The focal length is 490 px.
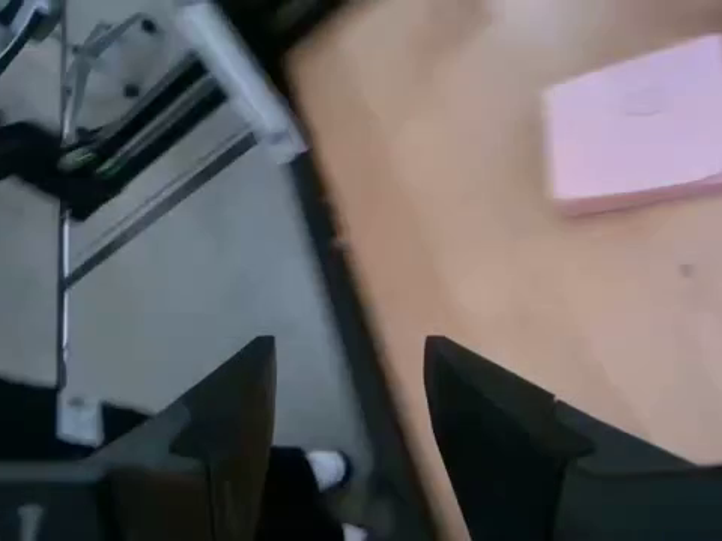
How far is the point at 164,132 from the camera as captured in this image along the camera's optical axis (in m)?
0.44

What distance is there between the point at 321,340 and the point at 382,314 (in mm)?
42

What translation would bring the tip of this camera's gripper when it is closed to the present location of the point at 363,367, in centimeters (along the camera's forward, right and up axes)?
(17.4, 0.1, -3.7)

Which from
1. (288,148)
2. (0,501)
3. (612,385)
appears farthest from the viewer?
(288,148)

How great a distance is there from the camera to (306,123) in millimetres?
376

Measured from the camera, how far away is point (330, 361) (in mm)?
296

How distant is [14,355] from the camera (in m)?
1.96

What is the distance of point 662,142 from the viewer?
9.30 inches

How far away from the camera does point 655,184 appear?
23.2 centimetres

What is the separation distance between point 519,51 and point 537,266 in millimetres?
135

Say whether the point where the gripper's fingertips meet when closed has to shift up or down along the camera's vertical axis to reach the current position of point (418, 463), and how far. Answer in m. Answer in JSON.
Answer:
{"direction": "down", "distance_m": 0.082}

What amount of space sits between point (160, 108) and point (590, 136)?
36.8 centimetres

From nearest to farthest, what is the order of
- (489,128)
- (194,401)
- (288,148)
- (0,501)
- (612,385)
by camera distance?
(0,501) < (194,401) < (612,385) < (489,128) < (288,148)

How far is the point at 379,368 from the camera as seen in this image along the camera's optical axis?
0.28 meters

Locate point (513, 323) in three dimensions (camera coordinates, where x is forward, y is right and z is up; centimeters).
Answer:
(25.7, 7.7, -2.7)

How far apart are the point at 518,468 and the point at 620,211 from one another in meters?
0.21

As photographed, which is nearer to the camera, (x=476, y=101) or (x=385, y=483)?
(x=385, y=483)

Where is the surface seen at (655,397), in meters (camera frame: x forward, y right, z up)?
(0.219, 0.124, -0.054)

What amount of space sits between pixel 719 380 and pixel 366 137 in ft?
0.78

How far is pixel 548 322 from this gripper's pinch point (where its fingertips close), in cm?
16.7

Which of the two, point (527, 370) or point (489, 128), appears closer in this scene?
point (527, 370)

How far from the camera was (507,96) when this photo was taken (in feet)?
0.97

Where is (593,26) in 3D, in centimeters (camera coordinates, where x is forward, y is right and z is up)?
(28.3, 12.8, 13.6)

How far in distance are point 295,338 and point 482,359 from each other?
0.761ft

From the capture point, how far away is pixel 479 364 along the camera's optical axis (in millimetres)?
90

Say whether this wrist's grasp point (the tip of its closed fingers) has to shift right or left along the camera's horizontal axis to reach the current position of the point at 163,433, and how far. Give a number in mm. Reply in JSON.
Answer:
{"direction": "left", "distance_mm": 25}

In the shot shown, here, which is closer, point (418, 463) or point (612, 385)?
point (612, 385)
